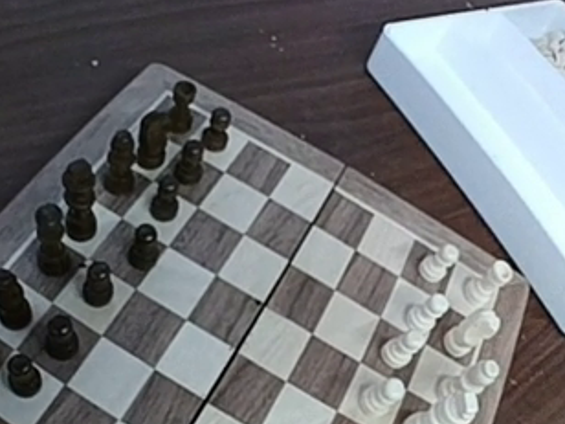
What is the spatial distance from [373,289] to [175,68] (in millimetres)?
211

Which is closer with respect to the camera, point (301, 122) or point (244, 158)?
point (244, 158)

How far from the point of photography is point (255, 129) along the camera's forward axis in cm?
38.3

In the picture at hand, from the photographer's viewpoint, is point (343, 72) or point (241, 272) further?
point (343, 72)

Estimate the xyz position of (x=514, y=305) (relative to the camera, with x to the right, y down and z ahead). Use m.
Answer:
(0.145, 0.058, 0.365)

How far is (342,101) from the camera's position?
45.6 cm

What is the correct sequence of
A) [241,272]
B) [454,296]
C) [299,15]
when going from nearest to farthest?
[241,272] → [454,296] → [299,15]

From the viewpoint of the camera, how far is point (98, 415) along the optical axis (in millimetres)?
261

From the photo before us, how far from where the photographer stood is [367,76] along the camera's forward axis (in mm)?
480

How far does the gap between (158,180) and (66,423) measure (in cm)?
12.9

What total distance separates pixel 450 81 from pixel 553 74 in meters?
0.105

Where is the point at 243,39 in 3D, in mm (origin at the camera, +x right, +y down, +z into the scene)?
(-30, -133, 464)

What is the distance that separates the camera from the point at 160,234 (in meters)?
0.323

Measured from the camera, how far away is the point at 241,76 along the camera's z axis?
17.39 inches

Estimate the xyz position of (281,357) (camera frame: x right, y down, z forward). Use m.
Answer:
(0.000, 0.072, 0.304)

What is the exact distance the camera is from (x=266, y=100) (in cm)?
43.4

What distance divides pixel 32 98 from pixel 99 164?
90 millimetres

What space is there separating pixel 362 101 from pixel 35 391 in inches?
12.38

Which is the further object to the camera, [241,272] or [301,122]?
[301,122]

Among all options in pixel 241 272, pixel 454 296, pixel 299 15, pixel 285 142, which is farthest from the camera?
pixel 299 15

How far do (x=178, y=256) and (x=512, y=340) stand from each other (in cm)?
20.3

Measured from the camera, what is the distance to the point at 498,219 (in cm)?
41.5

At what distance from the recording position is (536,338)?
38.6cm
